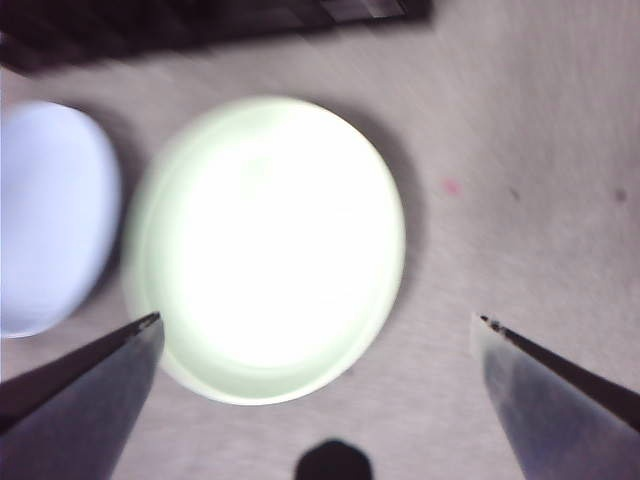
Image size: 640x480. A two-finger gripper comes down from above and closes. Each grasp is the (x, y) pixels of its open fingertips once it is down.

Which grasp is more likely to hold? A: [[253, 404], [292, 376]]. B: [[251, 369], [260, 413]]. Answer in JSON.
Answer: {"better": "B", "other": "too_narrow"}

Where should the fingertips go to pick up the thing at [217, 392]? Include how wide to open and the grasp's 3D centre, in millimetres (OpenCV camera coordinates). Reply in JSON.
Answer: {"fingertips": [[268, 364], [276, 417]], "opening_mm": 34, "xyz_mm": [-36, 101, 298]}

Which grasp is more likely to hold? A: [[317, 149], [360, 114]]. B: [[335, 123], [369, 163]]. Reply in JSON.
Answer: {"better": "A", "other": "too_narrow"}

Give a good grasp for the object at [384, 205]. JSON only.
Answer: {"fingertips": [[328, 156], [363, 116]]}

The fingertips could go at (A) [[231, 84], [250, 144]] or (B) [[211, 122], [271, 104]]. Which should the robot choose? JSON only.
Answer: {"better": "A", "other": "finger_hits_object"}

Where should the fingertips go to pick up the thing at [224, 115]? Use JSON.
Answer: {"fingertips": [[229, 104], [230, 130]]}

